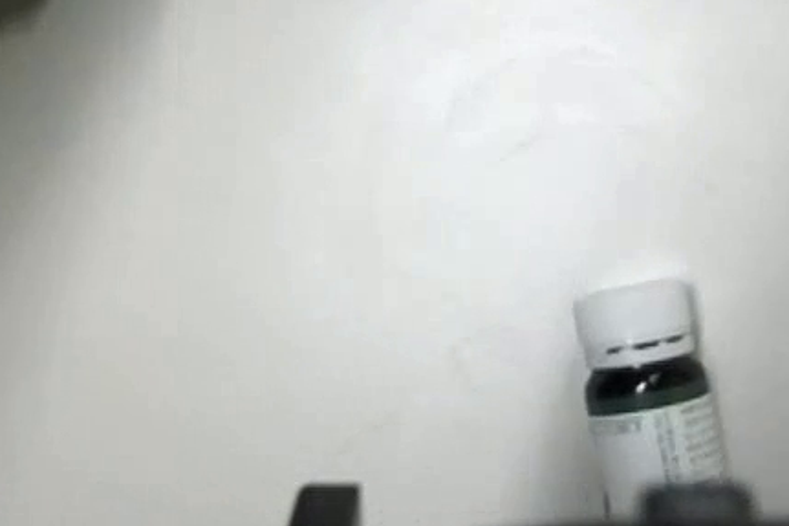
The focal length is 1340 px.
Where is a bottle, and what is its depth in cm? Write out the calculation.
Location: (645, 393)
Endpoints: (586, 410), (708, 386)
Size in pixels = sqrt((708 - 586)**2 + (410 - 386)**2) = 124 px
Actual size ~ 2.4 cm
Distance from the camera = focal length * actual size / size in pixels = 1340 * 2.4 / 124 = 25.9 cm
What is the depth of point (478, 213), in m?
0.277
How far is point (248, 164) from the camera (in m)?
0.284
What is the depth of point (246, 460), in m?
0.290
